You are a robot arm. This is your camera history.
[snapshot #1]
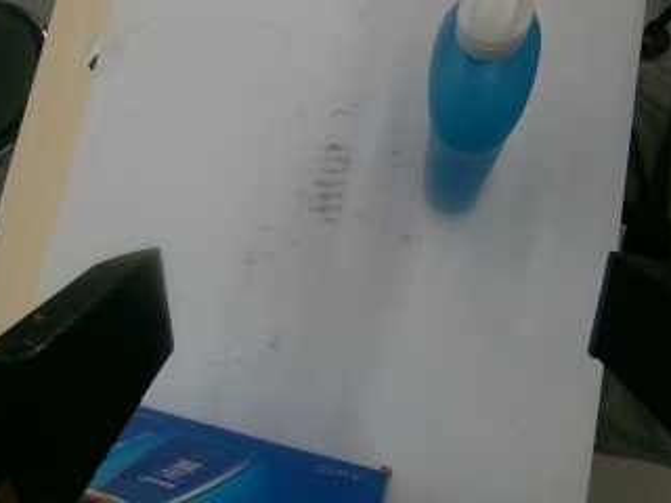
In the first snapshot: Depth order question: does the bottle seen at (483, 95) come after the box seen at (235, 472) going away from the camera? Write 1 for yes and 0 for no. 0
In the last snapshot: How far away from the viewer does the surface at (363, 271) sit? Approximately 0.387 m.
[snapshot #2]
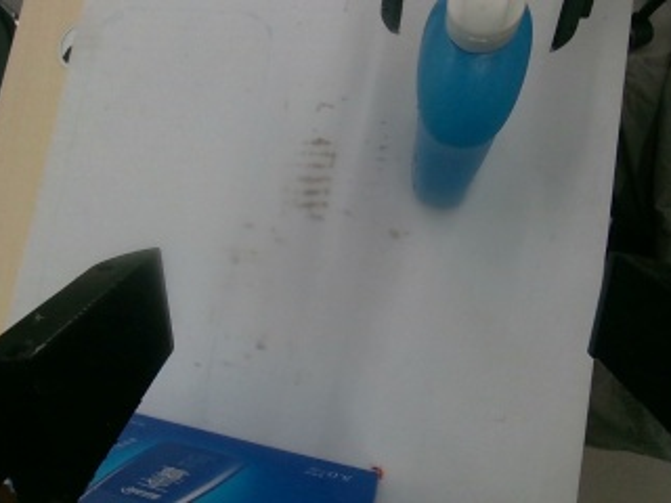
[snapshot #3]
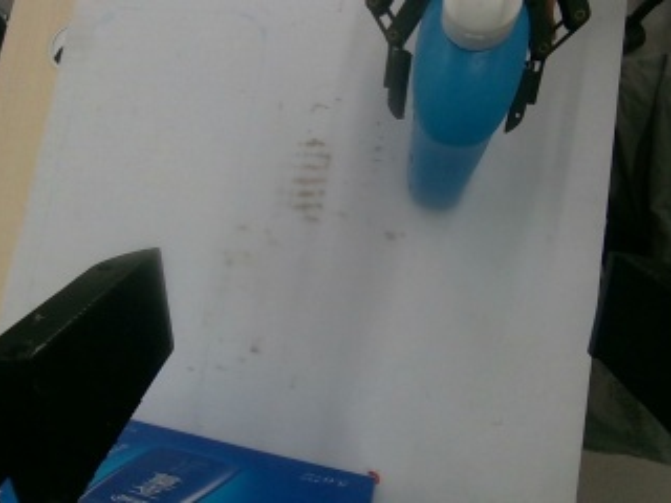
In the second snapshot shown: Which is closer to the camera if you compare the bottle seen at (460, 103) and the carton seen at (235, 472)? The bottle is closer to the camera.
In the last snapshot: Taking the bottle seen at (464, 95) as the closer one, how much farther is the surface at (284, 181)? Approximately 0.176 m.
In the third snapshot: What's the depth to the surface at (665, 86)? The surface at (665, 86) sits about 0.472 m away.
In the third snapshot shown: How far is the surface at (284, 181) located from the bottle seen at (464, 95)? About 0.206 m.
